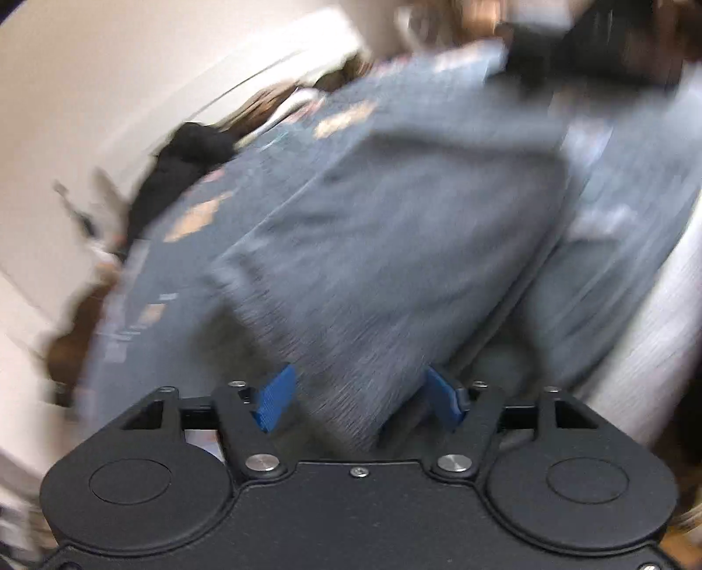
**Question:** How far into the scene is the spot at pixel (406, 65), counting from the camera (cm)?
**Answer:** The depth is 112 centimeters.

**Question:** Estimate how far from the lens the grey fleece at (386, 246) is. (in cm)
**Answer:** Depth: 25 centimeters.

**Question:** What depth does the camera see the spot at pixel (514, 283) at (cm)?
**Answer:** I'd estimate 19 centimeters.

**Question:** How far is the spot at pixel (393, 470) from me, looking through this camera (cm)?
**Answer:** I'd say 6 centimeters.

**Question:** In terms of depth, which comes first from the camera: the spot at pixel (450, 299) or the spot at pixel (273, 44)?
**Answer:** the spot at pixel (450, 299)

